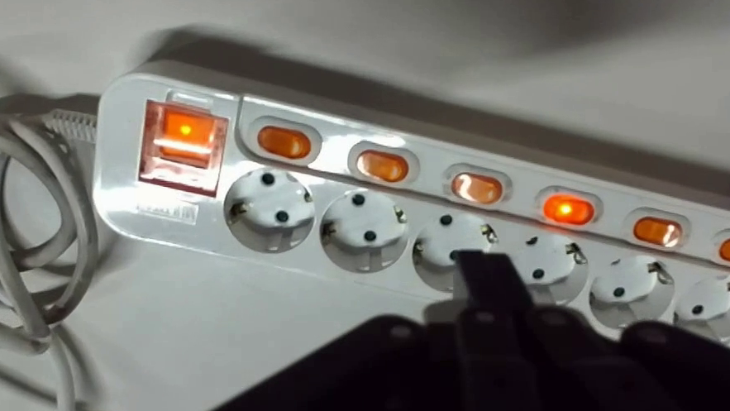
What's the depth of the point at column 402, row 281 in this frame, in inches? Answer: 11 inches.
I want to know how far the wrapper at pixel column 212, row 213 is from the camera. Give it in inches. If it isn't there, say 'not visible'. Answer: not visible
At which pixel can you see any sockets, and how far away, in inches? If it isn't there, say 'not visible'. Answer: column 366, row 230, 11 inches
